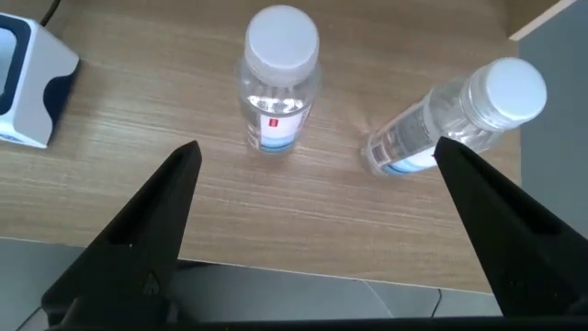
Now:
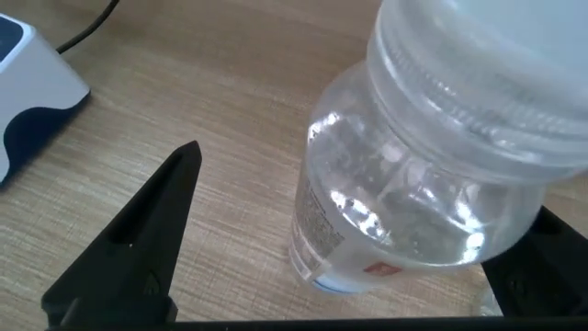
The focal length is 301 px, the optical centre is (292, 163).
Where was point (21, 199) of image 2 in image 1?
[67, 142]
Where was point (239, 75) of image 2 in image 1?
[186, 24]
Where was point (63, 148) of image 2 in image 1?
[78, 103]
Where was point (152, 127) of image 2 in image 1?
[135, 76]
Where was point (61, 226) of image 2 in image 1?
[102, 153]
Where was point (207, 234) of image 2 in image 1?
[196, 140]
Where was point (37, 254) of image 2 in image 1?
[95, 171]
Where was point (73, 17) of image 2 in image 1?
out of view
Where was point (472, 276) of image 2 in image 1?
[360, 133]
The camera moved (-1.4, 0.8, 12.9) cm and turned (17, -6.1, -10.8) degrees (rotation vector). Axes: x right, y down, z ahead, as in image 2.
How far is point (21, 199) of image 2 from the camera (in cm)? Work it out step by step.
In image 1: (67, 142)
Lens distortion: small
Without the rotation = (67, 142) rotated by (-17, 6.1, 10.8) degrees = (112, 194)
Disparity in x = 112 - 21 = 91 px
Pixels from centre = 112 - 292 = -180 px
Depth = (focal length * move right - pixels from centre * move ahead) / disparity = (301 * (-1.4) - (-180) * 12.9) / 91 = (-421.4 - (-2322)) / 91 = 1900.6 / 91 = 20.9 cm
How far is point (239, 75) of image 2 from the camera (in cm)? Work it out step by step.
In image 1: (186, 24)
Lens distortion: small
Without the rotation = (186, 24) rotated by (-17, 6.1, 10.8) degrees = (245, 111)
Disparity in y = 111 - 75 = 36 px
Pixels from centre = 111 - 163 = -52 px
Depth = (focal length * move down - pixels from centre * move ahead) / disparity = (301 * 0.8 - (-52) * 12.9) / 36 = (240.8 - (-670.8)) / 36 = 911.6 / 36 = 25.3 cm
